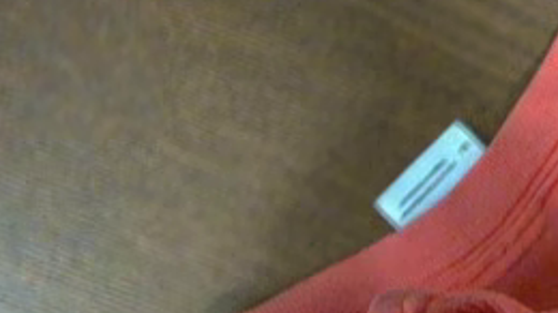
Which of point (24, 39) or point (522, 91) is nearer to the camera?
point (522, 91)

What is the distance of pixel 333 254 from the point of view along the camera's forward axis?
207 millimetres

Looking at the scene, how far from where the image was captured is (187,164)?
213 mm

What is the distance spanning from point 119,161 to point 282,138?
0.05 metres

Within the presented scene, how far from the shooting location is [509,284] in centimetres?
19.3

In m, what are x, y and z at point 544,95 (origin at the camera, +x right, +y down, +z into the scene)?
(0.076, -0.017, 0.192)

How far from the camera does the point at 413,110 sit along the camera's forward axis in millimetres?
202

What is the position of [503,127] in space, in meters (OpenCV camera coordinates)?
(0.065, -0.008, 0.195)

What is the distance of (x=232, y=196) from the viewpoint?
21.1 centimetres

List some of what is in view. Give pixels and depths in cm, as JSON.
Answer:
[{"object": "small white label", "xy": [428, 174], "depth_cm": 20.1}]

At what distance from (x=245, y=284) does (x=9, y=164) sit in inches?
2.97

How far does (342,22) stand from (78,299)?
0.11 metres

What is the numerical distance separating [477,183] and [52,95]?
12.5cm

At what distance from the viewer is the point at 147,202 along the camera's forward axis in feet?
0.71

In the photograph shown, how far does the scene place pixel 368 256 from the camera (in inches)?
7.95

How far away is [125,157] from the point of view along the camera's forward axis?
21.5cm
